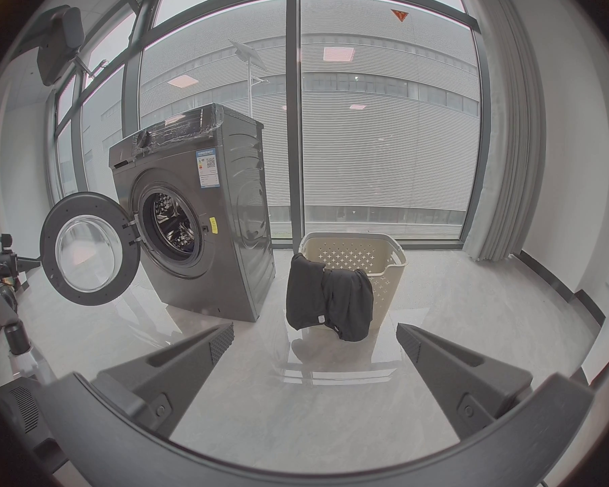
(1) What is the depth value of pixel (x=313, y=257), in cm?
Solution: About 79.4 centimetres.
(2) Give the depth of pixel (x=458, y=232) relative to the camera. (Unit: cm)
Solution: It's 125.0 centimetres away.
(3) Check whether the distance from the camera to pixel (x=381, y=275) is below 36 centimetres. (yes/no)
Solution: no
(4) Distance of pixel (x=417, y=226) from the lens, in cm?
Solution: I'd estimate 126.7 centimetres.
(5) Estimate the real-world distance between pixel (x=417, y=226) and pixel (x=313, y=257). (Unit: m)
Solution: I get 1.021 metres.
